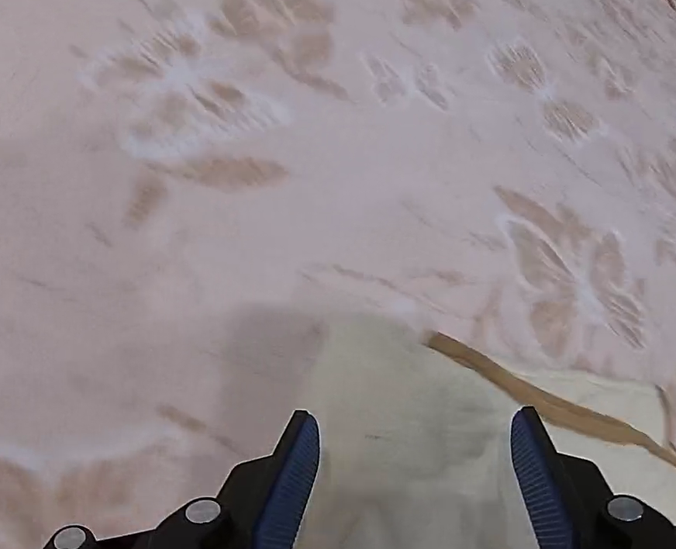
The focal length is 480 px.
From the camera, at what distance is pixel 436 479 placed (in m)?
0.18

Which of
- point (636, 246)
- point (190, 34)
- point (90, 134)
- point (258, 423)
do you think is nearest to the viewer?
point (258, 423)

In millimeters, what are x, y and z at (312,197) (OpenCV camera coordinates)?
(-13, -39, 240)

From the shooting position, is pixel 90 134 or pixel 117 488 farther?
pixel 90 134

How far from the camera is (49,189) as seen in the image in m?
0.19

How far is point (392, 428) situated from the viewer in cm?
19.2

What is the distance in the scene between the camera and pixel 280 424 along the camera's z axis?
0.613 ft

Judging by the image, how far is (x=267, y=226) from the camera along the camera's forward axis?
0.735ft

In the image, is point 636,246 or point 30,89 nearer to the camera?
point 30,89

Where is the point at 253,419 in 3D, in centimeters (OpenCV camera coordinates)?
(-3.5, 5.7, 18.4)

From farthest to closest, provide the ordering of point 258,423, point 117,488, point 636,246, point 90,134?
1. point 636,246
2. point 90,134
3. point 258,423
4. point 117,488

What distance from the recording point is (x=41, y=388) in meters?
0.16

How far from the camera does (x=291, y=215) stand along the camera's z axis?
0.759 ft

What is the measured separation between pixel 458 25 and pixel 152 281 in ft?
1.10

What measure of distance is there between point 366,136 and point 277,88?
0.06m

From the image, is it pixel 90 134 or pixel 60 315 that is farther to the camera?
pixel 90 134

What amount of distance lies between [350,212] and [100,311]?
13.1 cm

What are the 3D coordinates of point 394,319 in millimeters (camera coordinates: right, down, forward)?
(27, 22, 227)

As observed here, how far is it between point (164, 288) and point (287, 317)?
5.5 centimetres

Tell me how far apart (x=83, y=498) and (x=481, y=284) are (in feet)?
0.73

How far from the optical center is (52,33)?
0.733 ft

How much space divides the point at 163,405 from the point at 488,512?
0.14 meters

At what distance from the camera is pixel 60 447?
0.15 metres
